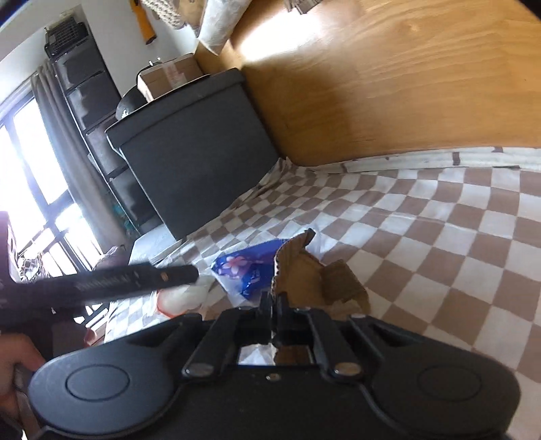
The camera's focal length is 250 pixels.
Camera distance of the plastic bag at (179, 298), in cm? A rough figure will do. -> 32
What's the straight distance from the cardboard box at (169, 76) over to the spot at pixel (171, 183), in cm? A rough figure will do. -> 46
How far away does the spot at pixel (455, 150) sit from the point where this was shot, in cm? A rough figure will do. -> 27
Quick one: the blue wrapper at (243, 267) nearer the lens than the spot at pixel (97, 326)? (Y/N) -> Y
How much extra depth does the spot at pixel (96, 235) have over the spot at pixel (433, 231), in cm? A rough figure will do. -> 130
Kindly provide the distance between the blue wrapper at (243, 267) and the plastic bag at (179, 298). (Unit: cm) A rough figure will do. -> 12
